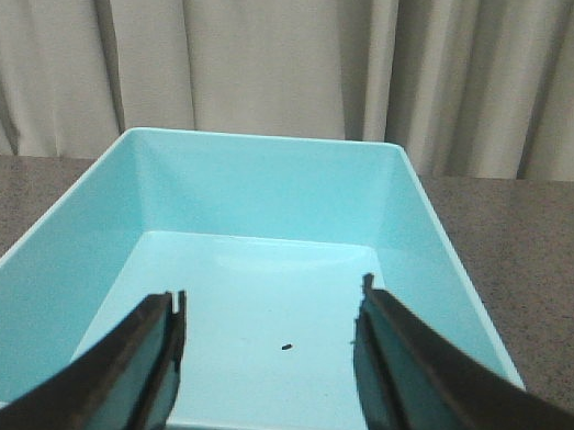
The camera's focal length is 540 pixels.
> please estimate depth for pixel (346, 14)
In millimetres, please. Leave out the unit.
609
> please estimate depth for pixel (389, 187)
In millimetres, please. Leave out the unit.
462
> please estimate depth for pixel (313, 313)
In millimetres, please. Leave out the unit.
408
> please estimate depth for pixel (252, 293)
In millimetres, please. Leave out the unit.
425
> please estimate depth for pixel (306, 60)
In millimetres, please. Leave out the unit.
613
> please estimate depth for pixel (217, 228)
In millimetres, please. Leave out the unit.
496
